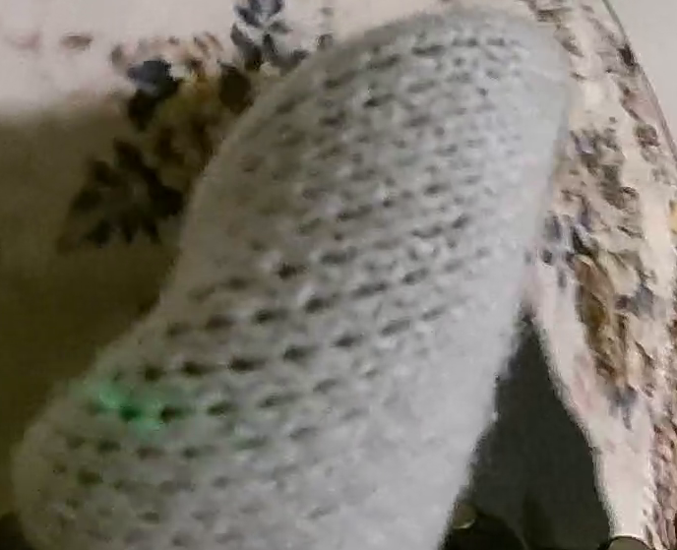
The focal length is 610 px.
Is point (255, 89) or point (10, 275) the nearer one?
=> point (10, 275)
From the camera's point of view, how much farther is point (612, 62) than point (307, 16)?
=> approx. 591 millimetres
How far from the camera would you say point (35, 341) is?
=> approx. 160 millimetres
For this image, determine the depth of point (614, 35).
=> approx. 990 millimetres
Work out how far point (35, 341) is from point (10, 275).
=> approx. 21 millimetres
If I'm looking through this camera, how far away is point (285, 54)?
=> approx. 271 millimetres
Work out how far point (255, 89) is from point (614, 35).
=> approx. 999 millimetres
